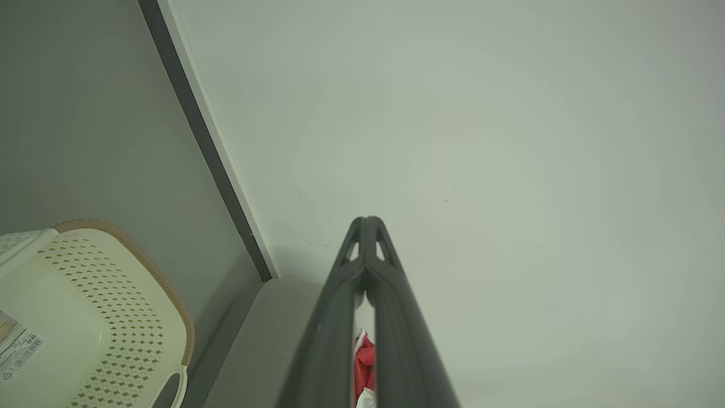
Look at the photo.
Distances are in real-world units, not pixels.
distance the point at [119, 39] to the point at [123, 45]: 0.01 meters.
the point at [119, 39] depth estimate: 0.46 meters.
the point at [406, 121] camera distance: 0.58 meters.
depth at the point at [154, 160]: 0.54 meters.
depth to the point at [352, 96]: 0.55 meters.
